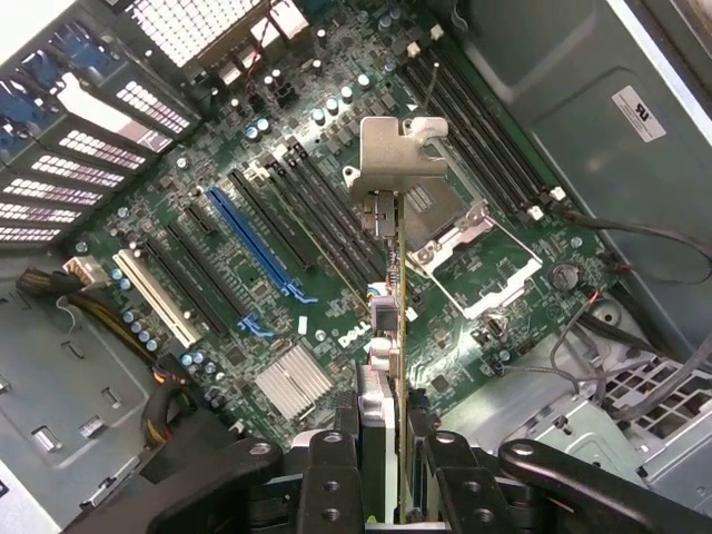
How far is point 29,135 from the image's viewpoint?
21.6 cm

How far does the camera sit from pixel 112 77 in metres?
0.216

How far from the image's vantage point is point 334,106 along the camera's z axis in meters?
0.316

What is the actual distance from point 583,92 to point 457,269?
14.0 cm

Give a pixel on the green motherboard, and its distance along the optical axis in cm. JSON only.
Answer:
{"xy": [335, 124], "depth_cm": 32.1}

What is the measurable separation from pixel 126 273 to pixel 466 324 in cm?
25.3

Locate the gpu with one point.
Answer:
(386,323)

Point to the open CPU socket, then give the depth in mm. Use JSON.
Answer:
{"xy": [473, 256], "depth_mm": 328}

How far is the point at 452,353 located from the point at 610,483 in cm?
24.1

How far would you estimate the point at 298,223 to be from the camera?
0.970ft

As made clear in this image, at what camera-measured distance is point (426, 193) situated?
1.058ft

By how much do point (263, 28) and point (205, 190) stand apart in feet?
0.391

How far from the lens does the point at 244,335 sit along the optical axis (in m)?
0.332

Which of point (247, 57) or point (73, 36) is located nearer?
point (73, 36)

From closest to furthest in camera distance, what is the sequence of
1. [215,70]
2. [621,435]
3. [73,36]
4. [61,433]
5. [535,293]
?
[73,36], [61,433], [621,435], [215,70], [535,293]

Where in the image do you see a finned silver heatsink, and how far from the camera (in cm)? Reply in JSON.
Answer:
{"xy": [295, 379], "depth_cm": 32.4}

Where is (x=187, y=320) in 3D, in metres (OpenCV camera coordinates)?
(-0.125, 0.036, 0.326)

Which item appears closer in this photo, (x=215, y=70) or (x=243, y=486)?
(x=243, y=486)

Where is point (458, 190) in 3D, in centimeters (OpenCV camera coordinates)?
(7.7, -6.0, 32.3)

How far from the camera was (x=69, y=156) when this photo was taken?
0.246 metres

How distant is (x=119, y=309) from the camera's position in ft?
1.088
